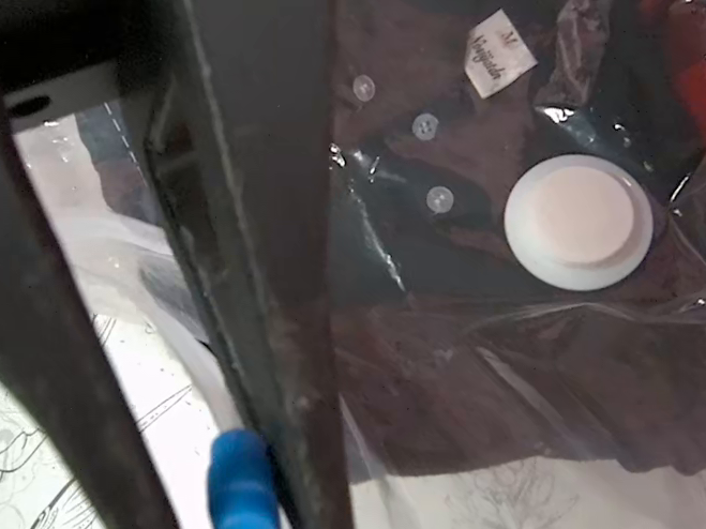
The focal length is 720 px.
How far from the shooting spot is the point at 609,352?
1.066 feet

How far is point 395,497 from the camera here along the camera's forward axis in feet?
1.047

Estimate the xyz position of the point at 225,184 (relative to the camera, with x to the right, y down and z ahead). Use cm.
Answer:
(-1.5, -0.8, 7.9)

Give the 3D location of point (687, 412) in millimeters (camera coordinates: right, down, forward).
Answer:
(132, 55, 314)

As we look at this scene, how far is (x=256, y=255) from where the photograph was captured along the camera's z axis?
8.1cm

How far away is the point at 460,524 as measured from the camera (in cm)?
31.3

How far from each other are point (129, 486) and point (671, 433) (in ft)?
0.923

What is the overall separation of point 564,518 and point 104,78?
261 millimetres

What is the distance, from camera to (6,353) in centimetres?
6.9

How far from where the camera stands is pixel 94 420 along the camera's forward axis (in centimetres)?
7.5

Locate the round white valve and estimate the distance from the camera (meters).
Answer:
[572, 221], 0.343 meters

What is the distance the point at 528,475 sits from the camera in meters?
0.315

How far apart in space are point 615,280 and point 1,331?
303 mm

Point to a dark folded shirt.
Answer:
(474, 293)

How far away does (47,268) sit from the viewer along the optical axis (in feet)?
0.228

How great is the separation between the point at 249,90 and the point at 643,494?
0.924 feet

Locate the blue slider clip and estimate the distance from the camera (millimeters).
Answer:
[242, 495], 91 millimeters
